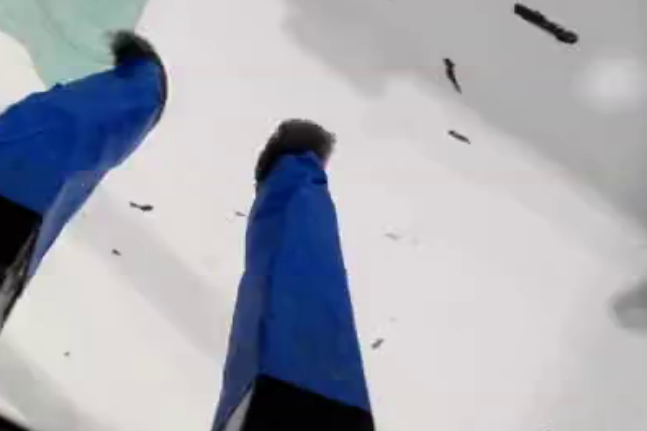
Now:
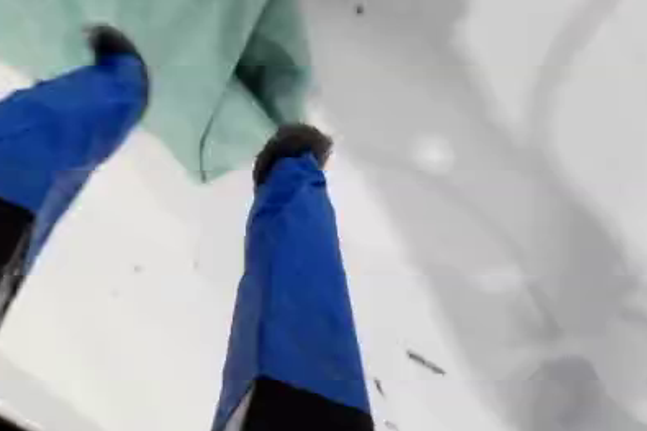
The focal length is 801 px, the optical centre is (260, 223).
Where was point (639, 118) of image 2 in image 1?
out of view
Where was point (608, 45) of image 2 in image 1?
out of view
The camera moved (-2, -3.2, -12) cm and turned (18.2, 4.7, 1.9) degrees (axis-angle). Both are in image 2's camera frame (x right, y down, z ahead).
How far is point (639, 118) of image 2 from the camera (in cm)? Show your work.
In image 1: out of view, so can't triangulate
Depth by eye: about 23.2 cm
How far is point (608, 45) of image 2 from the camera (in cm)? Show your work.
In image 1: out of view, so can't triangulate
Depth by eye: about 22.8 cm
